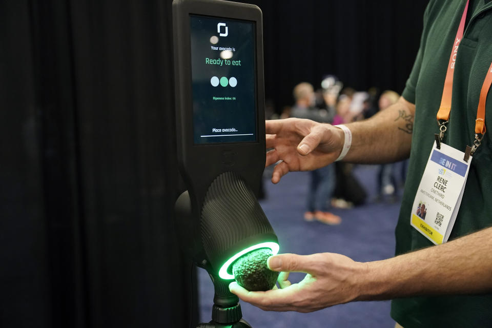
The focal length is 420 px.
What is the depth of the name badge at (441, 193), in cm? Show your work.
Edges: (455, 148), (425, 237)
True size ≈ 20.4 cm
Size in pixels = √((455 − 425)² + (237 − 148)²) = 94 px
Depth = focal length × true size / size in pixels = 420 × 20.4 / 94 = 91.1 cm
